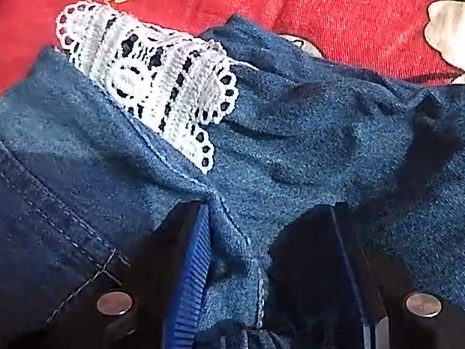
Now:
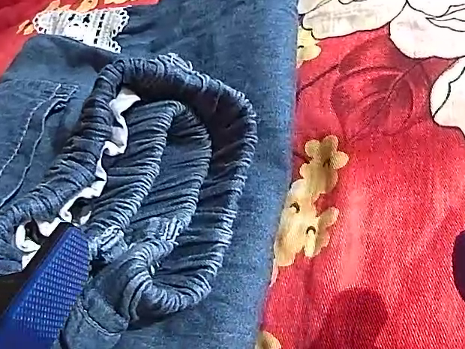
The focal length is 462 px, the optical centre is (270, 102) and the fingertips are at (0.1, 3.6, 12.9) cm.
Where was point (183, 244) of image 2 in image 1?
out of view
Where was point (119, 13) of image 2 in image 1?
[221, 64]
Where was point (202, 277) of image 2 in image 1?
out of view
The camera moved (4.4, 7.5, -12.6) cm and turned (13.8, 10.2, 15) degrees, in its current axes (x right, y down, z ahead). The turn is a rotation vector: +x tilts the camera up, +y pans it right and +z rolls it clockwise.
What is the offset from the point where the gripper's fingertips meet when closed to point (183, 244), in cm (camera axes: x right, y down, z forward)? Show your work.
Same point in image 1: out of view, so can't triangulate
Estimated depth ≈ 15.2 cm
Right of the camera ≈ -3.0 cm
Down from the camera ≈ 4.9 cm
Offset = (right, down, depth) − fingertips = (-3.0, 4.9, 15.2) − (0.1, 3.6, 12.9) = (-3.1, 1.3, 2.3) cm
Is that point where the fingertips would close? no
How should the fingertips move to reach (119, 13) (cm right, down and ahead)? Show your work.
Same point in image 1: (221, 64)
Lens distortion: small
Corrected for the turn = (221, 64) rotated by (-13.8, -10.2, -15) degrees = (141, 202)
Shift in y = 202 − 13 = 189 px
Pixels from centre = 202 − 102 = 100 px
Depth = (focal length × move down − pixels from centre × move ahead) / shift = (462 × 7.5 − 100 × (-12.6)) / 189 = (3465 − (-1260)) / 189 = 4725 / 189 = 25.0 cm
Right of the camera ≈ -8.6 cm
Down from the camera ≈ -5.1 cm
Offset = (right, down, depth) − fingertips = (-8.6, -5.1, 25.0) − (0.1, 3.6, 12.9) = (-8.7, -8.7, 12.1) cm
Is that point where the fingertips would close? no
